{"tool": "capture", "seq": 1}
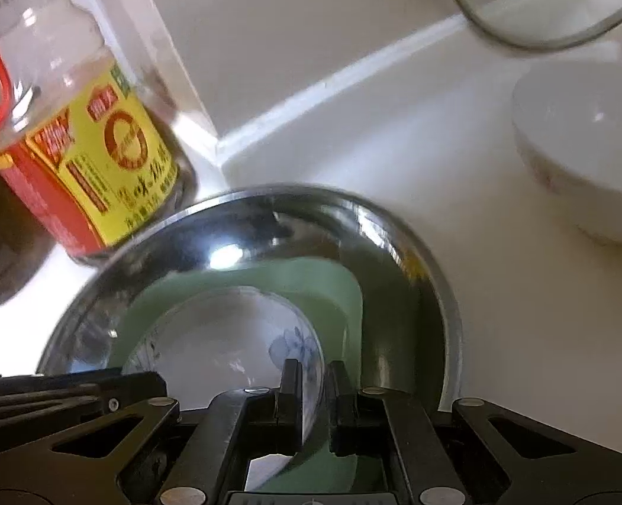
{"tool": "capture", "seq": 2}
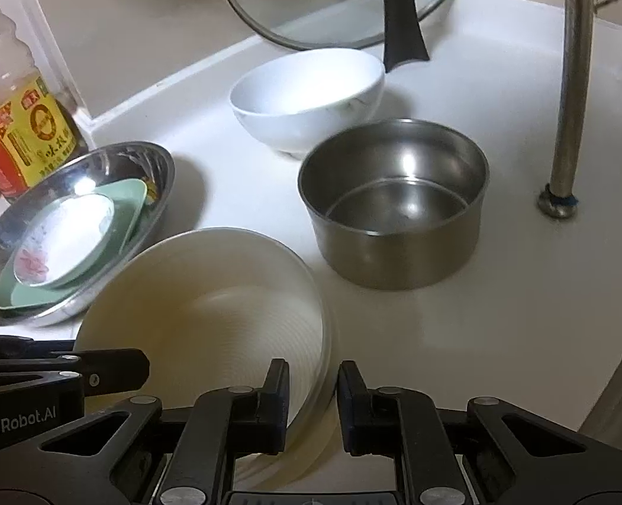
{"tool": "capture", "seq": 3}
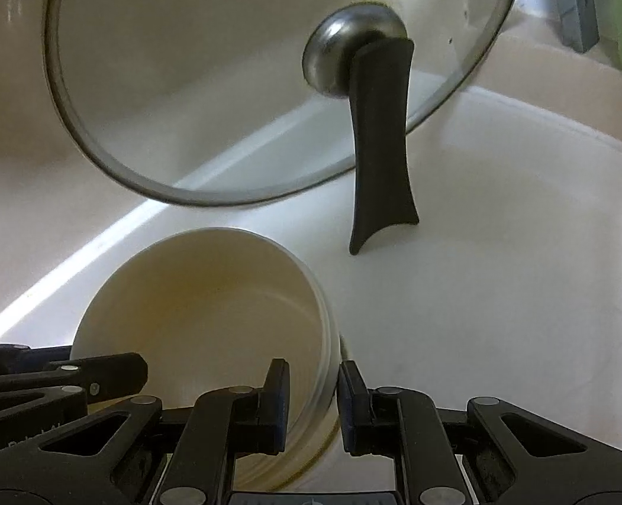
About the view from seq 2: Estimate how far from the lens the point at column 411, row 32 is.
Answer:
I'd say 0.442 m.
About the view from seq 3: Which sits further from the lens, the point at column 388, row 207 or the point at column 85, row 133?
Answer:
The point at column 388, row 207 is further.
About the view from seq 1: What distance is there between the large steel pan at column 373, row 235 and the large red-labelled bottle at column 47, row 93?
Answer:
About 0.210 m.
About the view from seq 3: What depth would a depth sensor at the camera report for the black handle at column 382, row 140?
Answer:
0.269 m.
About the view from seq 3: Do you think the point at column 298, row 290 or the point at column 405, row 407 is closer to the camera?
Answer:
The point at column 405, row 407 is the nearer one.
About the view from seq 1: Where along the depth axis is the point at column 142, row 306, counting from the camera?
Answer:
0.244 m from the camera.
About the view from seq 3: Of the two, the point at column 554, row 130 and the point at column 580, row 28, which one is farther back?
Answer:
The point at column 554, row 130 is the farther one.
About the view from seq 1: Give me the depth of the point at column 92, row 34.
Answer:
Somewhere near 0.245 m.
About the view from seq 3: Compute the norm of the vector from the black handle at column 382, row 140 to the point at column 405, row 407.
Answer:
Best guess: 0.210 m.
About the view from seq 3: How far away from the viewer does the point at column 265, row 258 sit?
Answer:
Estimated at 0.180 m.
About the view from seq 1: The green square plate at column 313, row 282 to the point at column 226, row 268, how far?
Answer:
Somewhere around 0.056 m.
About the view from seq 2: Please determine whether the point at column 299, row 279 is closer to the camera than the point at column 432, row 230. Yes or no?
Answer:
yes
